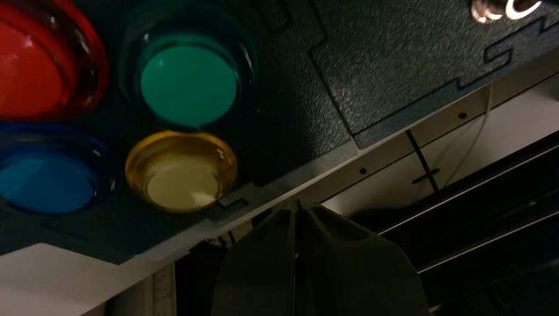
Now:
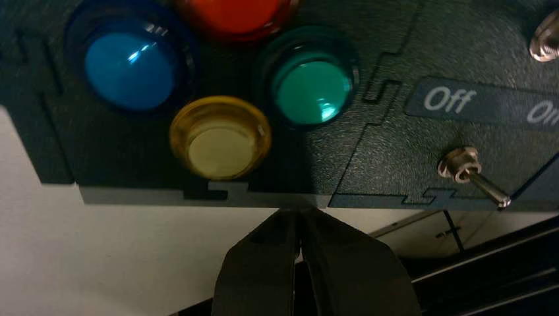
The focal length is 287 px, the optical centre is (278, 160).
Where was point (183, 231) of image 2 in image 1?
hidden
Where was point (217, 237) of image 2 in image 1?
hidden
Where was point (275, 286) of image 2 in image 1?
on the gripper
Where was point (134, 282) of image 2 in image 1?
[40, 264]
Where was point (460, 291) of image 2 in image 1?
[433, 237]
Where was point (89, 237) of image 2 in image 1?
out of view
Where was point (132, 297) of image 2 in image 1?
[47, 282]
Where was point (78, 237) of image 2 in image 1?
out of view
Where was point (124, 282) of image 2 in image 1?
[25, 267]
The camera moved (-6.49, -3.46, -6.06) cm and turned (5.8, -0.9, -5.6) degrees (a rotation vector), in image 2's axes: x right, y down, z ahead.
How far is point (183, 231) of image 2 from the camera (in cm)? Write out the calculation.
Match in image 1: hidden, so can't triangulate
Depth: about 26.7 cm
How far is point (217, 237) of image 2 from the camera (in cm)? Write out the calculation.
Match in image 1: hidden, so can't triangulate
Depth: about 28.1 cm
